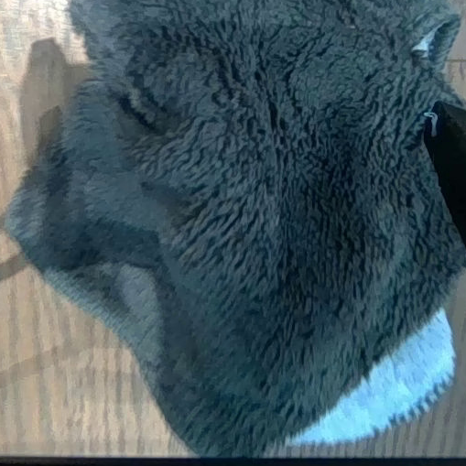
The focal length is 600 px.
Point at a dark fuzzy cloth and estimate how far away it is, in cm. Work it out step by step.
Location: (232, 218)
Opposite edges: (62, 121), (461, 269)
Span in pixels = √((461 - 62)² + (269 - 121)²) = 426 px
True span ≈ 11.2 cm
Distance = focal length · true span / span in pixels = 600 · 11.2 / 426 = 15.8 cm
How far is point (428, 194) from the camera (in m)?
0.141
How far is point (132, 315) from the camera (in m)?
0.165
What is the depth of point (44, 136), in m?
0.182
